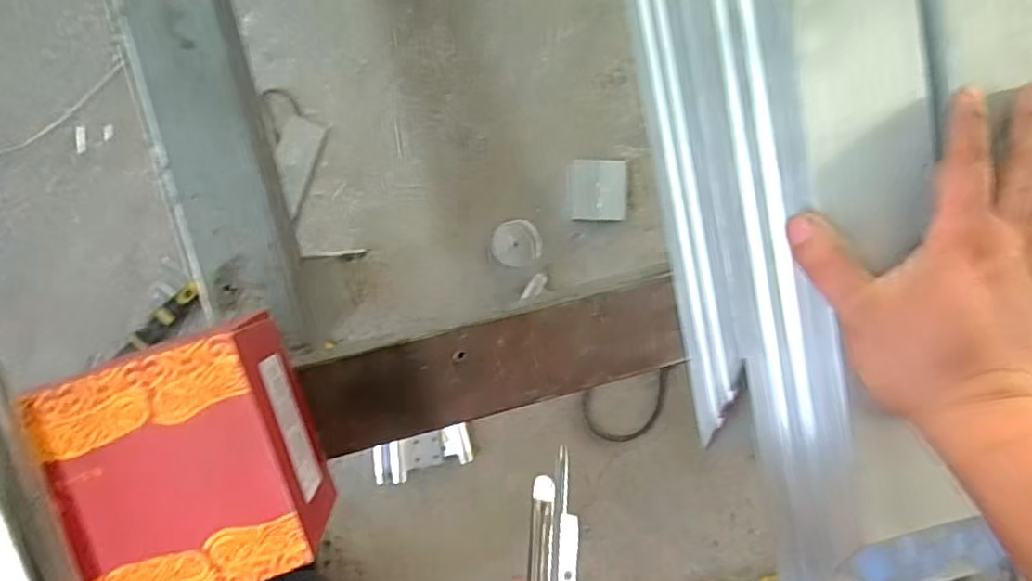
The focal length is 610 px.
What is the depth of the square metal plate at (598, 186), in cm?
90.0
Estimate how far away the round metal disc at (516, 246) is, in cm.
90.8
